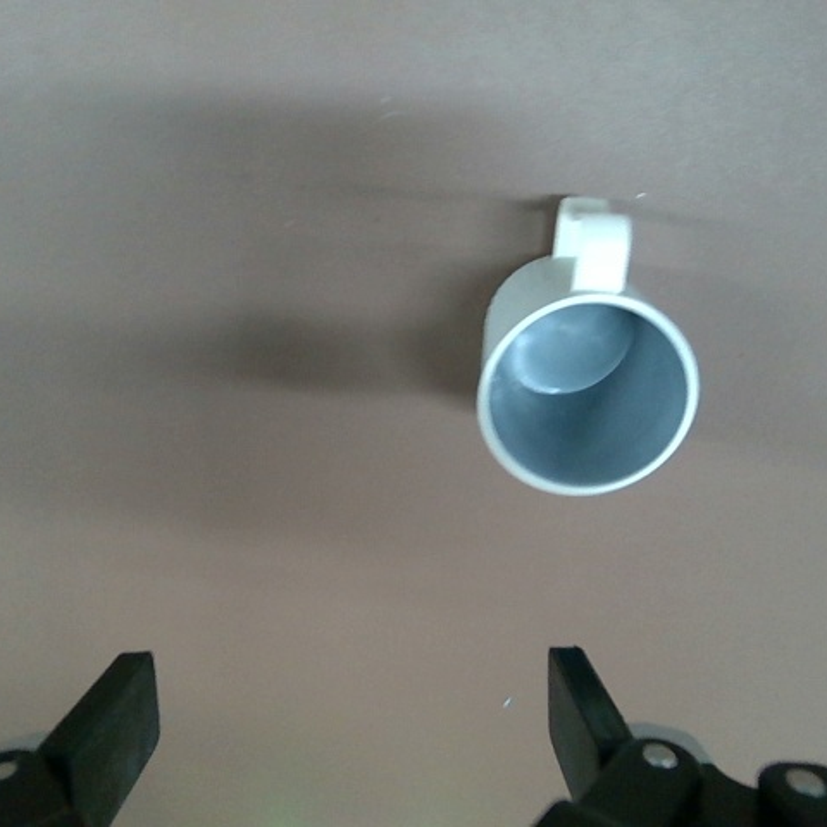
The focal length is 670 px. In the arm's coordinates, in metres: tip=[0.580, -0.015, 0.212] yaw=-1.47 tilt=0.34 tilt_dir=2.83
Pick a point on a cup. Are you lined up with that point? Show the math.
Cup: pixel (588, 379)
Spot straight below the gripper: (430, 362)
Offset right in the picture ≈ 0.083 m
Offset up in the picture ≈ -0.004 m
Picture right, in the arm's axes = (cos(yaw), sin(yaw)) = (cos(-1.47), sin(-1.47)) = (0.101, -0.995)
Picture up, in the arm's axes = (-sin(yaw), cos(yaw)) = (0.995, 0.101)
Move = offset right × picture right + offset up × picture up = 0.083 × (0.101, -0.995) + (-0.004) × (0.995, 0.101) = (0.004, -0.083) m
Goal = tip + move = (0.580, -0.015) + (0.004, -0.083) = (0.584, -0.098) m
Distance to move = √(0.004² + (-0.083)²) = 0.083 m
Lined up (within 0.02 m)? 0.083 ≥ 0.02, so no
